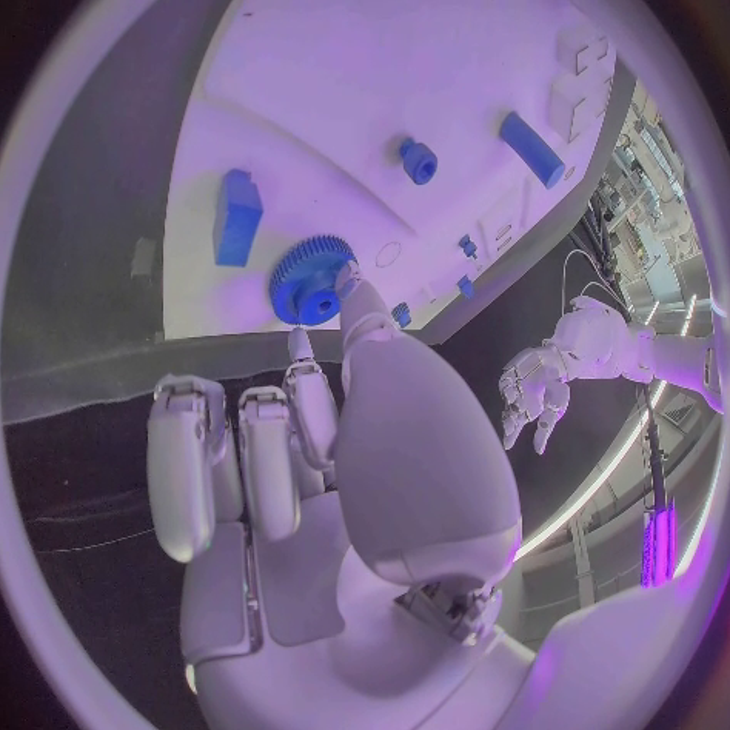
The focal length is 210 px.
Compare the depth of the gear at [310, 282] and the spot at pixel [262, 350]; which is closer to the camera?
The gear at [310, 282] is the nearer one.
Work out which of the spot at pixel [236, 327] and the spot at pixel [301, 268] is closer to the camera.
The spot at pixel [301, 268] is the nearer one.
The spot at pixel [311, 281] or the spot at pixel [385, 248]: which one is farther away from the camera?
The spot at pixel [385, 248], by depth.
